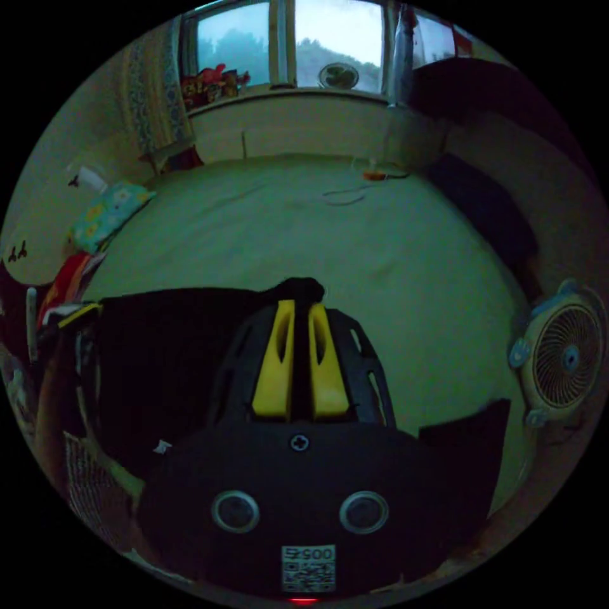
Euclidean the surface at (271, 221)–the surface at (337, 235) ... 9.4in
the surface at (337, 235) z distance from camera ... 20.4in
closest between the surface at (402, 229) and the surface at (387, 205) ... the surface at (402, 229)
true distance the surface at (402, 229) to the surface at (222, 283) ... 23.9in
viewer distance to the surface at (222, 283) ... 16.9in
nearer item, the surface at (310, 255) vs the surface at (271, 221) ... the surface at (310, 255)
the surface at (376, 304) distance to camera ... 15.1in
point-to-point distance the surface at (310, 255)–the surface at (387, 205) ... 18.5in
